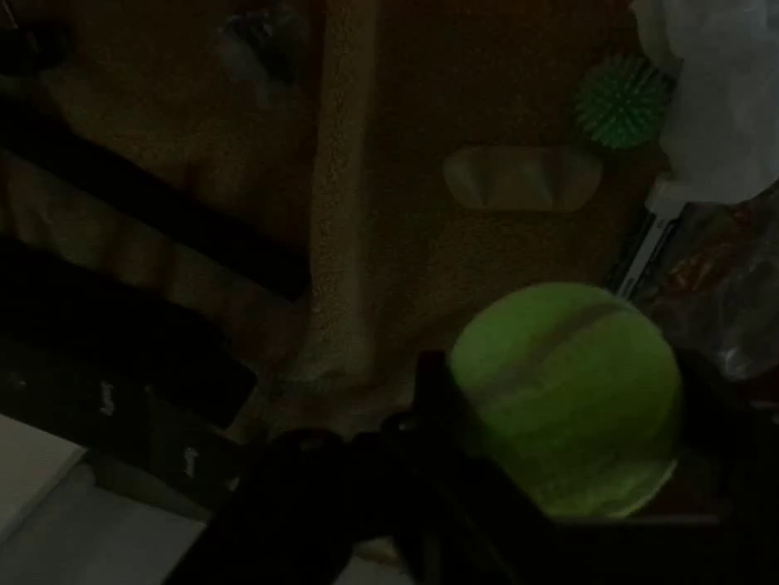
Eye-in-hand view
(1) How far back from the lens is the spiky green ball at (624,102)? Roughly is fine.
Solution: 25 cm.
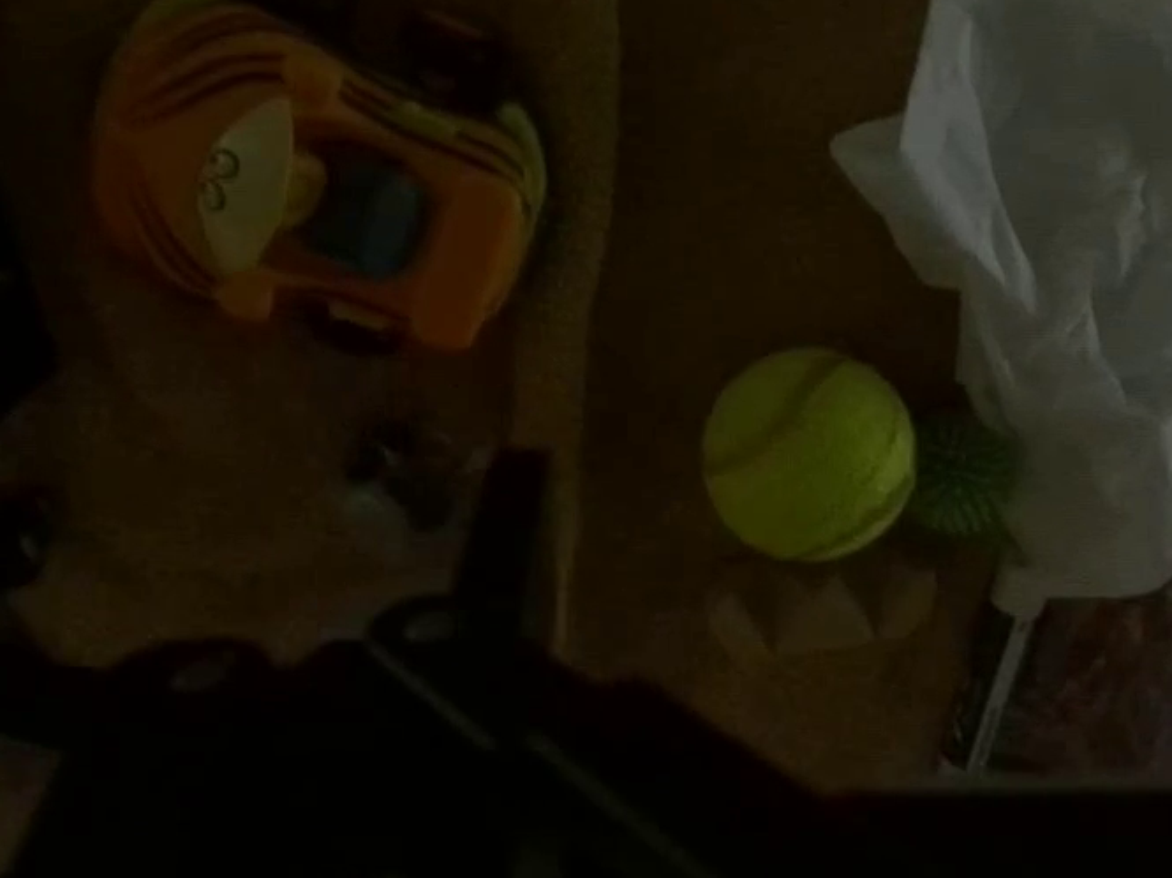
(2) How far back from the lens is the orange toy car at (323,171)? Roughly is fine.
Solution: 33 cm.
